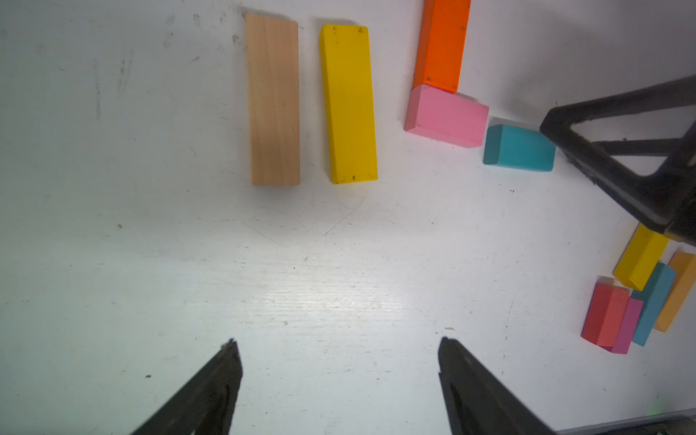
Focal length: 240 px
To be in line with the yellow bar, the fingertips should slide 0.2 centimeters to the right.
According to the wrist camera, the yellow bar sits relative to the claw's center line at 7.7 centimeters up.
